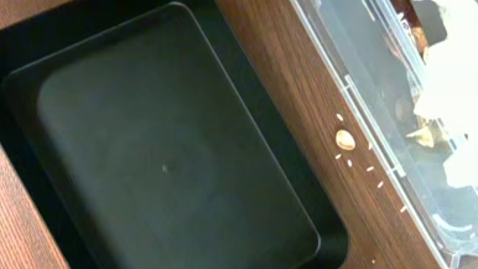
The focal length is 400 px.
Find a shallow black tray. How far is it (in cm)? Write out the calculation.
Pixel: (171, 182)
Endpoints: (46, 224), (268, 98)
Size in pixels = sqrt((268 - 46)^2 + (224 - 98)^2) = 255 px
True size: about 19.4 cm
Distance = focal length * true size / size in pixels = 400 * 19.4 / 255 = 30.4 cm
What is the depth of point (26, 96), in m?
0.316
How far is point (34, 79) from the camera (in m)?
0.319
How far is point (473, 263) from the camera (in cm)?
37.2
